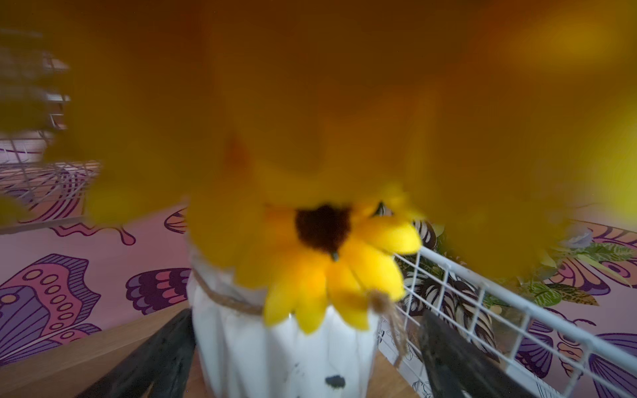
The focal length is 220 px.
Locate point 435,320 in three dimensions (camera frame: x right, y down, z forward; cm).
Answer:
(5.0, 4.6, 8.8)

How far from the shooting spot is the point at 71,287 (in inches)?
11.72

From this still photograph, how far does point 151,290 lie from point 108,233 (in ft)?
0.35

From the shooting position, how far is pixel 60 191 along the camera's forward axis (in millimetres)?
275

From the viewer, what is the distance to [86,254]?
297 millimetres

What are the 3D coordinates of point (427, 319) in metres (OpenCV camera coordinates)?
(0.049, 0.048, 0.092)

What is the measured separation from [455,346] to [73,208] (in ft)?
1.33

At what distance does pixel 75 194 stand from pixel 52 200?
2.2cm

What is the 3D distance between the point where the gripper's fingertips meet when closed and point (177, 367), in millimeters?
50

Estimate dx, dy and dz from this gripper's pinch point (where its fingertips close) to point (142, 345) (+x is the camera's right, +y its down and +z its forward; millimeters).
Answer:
(-52, -6, -26)

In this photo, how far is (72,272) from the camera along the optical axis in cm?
29.4

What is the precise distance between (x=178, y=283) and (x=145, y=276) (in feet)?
0.16

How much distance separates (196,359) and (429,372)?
0.362ft

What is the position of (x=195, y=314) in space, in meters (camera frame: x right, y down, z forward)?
(-0.041, 0.041, 0.081)

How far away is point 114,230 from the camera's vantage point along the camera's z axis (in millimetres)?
304

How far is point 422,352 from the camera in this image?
0.312ft

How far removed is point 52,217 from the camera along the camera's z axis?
0.28 metres

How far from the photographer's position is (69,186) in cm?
27.9

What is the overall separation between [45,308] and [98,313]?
0.06m

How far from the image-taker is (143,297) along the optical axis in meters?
0.34
